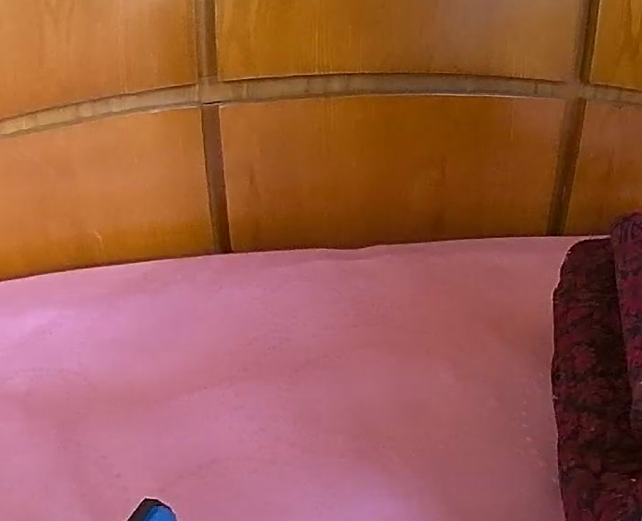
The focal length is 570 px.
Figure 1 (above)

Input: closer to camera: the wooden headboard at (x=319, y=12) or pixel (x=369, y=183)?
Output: the wooden headboard at (x=319, y=12)
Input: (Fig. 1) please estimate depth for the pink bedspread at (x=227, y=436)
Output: about 0.310 meters
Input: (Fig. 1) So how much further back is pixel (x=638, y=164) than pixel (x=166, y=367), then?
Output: about 0.208 meters
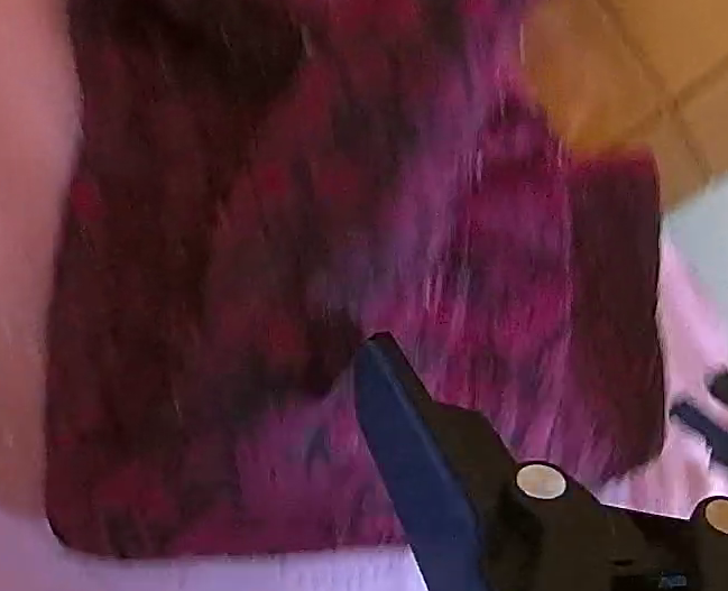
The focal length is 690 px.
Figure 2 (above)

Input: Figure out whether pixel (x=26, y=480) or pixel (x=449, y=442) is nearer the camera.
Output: pixel (x=449, y=442)
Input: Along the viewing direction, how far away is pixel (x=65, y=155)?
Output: about 0.187 meters
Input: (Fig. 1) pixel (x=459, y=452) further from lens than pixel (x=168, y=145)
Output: nope
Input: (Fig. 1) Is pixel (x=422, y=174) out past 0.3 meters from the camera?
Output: yep
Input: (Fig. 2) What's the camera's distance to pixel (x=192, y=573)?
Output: about 0.170 meters
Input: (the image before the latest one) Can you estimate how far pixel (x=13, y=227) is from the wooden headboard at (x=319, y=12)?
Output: about 0.372 meters
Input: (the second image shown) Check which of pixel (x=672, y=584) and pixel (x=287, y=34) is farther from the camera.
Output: pixel (x=287, y=34)
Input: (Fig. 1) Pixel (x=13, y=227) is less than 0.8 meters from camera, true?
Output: yep
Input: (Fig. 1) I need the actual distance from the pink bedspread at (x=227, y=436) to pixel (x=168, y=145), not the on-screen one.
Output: about 0.319 meters
